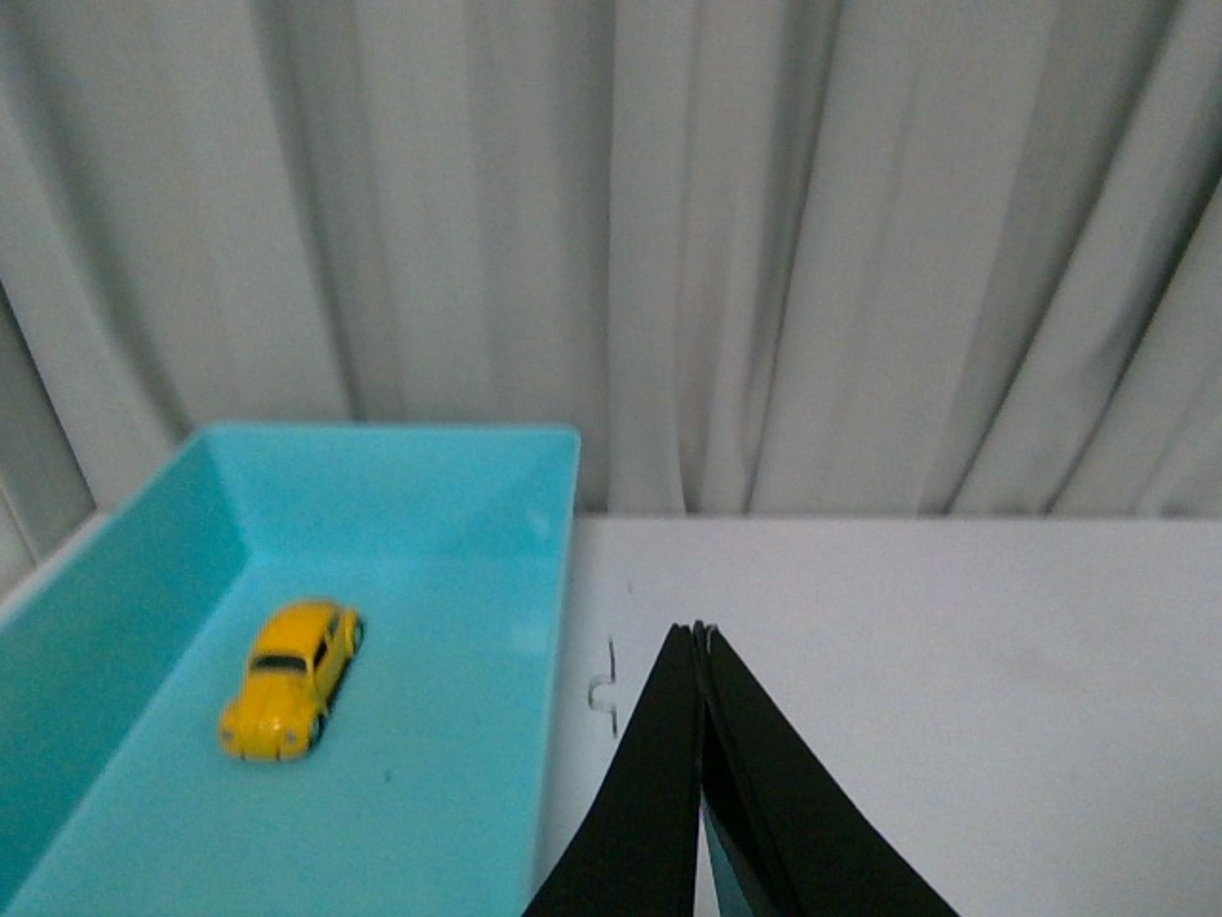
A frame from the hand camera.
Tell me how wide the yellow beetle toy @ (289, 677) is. Approx. 48mm.
